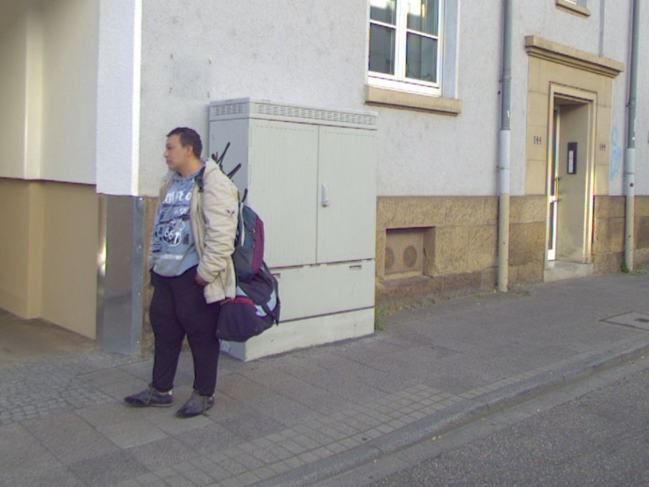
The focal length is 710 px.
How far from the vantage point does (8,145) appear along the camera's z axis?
638 cm

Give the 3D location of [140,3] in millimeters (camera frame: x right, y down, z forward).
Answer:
(-1309, -1639, 4931)

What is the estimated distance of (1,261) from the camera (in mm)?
6781

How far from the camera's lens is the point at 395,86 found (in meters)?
7.22

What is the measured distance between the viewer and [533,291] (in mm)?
8287

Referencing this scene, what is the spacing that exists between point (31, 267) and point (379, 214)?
322cm

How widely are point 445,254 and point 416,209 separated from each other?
694 millimetres

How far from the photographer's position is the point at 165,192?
13.7 feet

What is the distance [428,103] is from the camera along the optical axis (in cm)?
725

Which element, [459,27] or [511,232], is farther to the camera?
[511,232]

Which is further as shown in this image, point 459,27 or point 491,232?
point 491,232

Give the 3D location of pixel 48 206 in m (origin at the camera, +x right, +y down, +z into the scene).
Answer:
(-2.45, -0.31, 6.26)

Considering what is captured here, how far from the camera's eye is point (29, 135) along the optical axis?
609 cm

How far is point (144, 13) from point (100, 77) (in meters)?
0.59

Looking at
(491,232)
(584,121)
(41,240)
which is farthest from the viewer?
(584,121)

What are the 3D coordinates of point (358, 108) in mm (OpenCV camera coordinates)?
(316, -1202, 6522)

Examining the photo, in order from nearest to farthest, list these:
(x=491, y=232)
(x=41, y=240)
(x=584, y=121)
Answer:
(x=41, y=240) < (x=491, y=232) < (x=584, y=121)

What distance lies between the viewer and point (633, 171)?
35.3 ft

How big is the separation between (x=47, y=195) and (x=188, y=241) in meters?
2.90

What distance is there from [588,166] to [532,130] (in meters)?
1.75

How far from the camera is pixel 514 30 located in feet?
26.9

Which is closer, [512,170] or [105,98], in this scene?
[105,98]

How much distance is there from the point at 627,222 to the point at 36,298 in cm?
850
